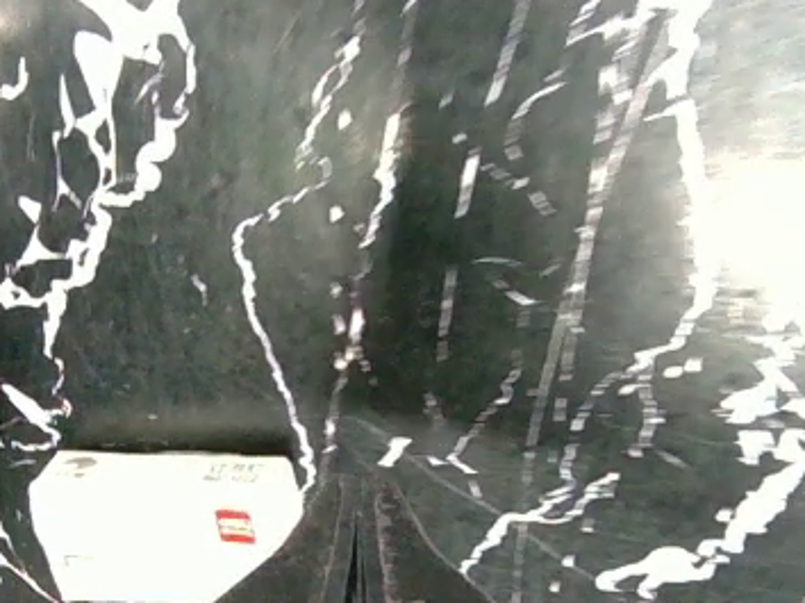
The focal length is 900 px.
Q: Is the red logo at (237, 531) less than 82 millimeters away from the gripper tips or not? Write 1 for yes and 0 for no.
A: 1
